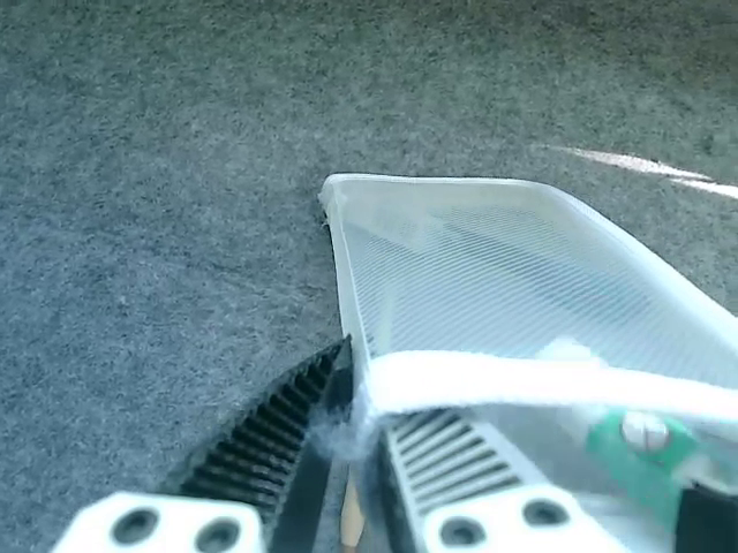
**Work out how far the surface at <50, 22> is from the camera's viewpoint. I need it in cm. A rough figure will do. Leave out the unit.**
32

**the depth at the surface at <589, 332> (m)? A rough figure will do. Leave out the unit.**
0.23

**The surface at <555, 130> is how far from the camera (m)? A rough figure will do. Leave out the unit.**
0.30

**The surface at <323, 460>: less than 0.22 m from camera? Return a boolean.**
True

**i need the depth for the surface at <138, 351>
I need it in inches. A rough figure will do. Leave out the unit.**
10

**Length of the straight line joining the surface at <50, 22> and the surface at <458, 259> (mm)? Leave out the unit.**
292

